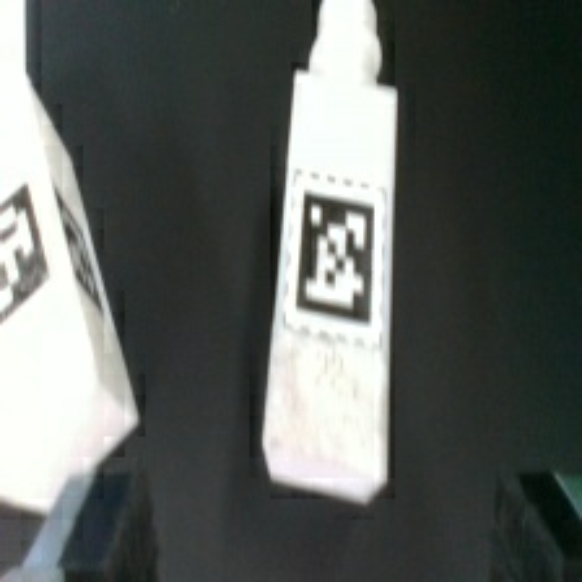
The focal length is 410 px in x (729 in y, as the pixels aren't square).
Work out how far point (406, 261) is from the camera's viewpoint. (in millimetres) 143
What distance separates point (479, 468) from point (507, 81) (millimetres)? 87
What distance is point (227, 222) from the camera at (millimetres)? 146
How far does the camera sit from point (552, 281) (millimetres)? 142
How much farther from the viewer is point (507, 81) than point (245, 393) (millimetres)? 27
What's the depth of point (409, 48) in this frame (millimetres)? 163
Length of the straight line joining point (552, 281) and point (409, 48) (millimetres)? 71
